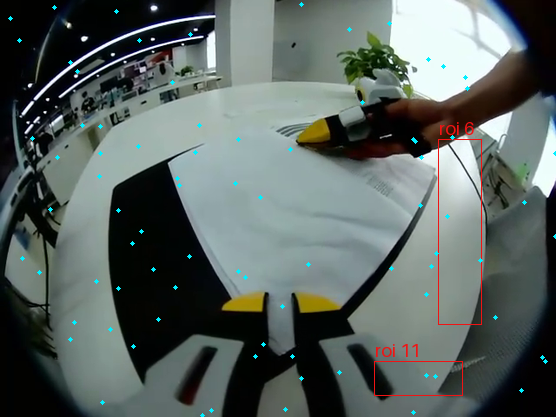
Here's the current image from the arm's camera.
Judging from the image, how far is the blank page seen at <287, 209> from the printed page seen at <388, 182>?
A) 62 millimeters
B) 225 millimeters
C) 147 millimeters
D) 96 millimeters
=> C)
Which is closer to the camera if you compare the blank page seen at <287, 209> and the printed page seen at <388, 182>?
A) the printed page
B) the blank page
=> B)
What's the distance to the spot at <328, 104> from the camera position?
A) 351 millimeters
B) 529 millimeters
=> B)
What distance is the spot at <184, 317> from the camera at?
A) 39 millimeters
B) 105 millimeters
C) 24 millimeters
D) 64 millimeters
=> B)
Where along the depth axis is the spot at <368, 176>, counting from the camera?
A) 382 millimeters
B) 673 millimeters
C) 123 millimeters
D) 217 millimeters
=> D)
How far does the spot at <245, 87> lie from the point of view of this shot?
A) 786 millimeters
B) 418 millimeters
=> A)
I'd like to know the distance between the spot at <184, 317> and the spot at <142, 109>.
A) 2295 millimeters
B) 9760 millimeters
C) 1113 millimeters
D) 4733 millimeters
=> A)
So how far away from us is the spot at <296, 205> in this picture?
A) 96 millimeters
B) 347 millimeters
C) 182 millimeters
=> C)
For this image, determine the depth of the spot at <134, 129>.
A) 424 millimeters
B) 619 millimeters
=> A)
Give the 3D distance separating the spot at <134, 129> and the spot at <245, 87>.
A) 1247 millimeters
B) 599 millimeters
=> B)
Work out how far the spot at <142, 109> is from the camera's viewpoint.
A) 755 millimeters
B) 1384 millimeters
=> B)
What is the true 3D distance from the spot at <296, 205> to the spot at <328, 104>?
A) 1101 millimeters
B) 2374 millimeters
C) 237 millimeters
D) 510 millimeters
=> D)
